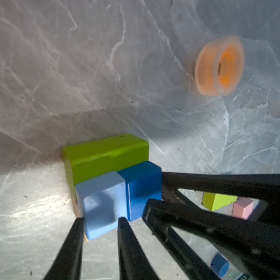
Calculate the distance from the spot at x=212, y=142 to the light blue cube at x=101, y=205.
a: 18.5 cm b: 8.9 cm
a

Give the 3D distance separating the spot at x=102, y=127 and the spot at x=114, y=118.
1.3 cm.

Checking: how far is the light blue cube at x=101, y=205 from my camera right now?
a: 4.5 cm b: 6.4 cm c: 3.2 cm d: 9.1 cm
d

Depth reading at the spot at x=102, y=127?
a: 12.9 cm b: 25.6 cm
a

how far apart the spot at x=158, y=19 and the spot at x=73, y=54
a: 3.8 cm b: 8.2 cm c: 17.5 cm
b

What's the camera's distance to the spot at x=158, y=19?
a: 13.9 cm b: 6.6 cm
a

